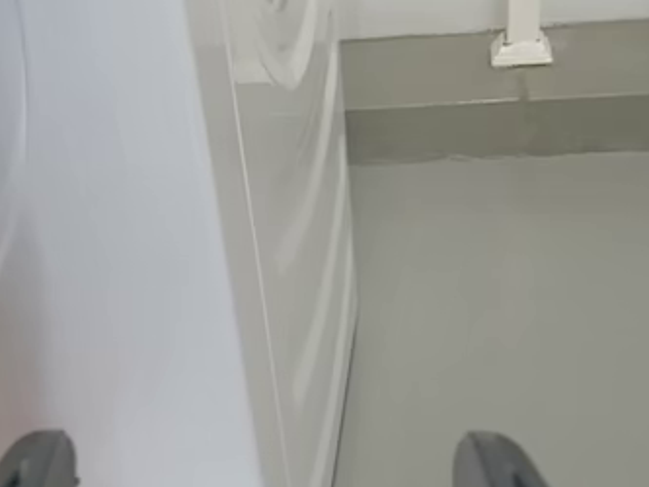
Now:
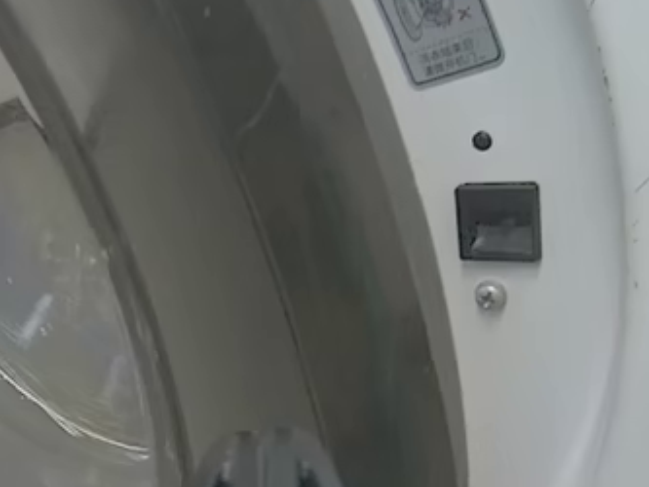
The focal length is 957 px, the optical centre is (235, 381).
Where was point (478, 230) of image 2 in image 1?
out of view
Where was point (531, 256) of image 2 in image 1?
out of view
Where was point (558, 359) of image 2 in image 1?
out of view
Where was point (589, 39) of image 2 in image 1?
out of view
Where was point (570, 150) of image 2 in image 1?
out of view
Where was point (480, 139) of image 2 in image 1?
out of view
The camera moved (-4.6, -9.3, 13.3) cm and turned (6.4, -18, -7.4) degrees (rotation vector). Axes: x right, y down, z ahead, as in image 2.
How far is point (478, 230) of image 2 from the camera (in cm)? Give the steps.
Same point in image 1: out of view, so can't triangulate
Estimated depth ≈ 25.7 cm
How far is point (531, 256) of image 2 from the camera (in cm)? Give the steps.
Same point in image 1: out of view, so can't triangulate
Estimated depth ≈ 25.3 cm
